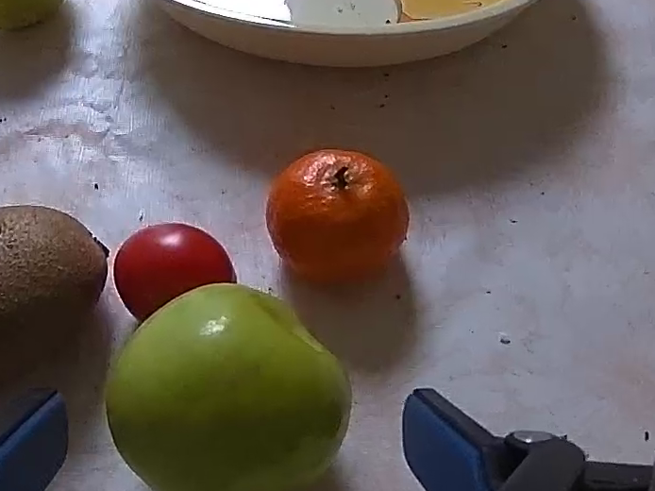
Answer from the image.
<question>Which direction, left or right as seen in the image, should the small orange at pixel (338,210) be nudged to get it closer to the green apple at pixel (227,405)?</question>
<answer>left</answer>
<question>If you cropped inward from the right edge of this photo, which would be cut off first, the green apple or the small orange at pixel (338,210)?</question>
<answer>the small orange</answer>
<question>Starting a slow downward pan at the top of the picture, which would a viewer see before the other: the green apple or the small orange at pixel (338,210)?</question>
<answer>the small orange</answer>
